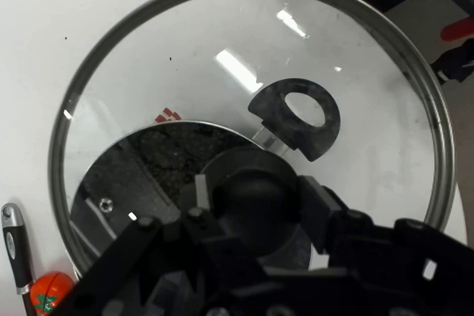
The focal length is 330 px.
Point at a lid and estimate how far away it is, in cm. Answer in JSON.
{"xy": [315, 99], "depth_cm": 29.0}
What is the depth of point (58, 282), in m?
0.46
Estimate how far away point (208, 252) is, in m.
0.10
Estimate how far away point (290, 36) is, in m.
0.39
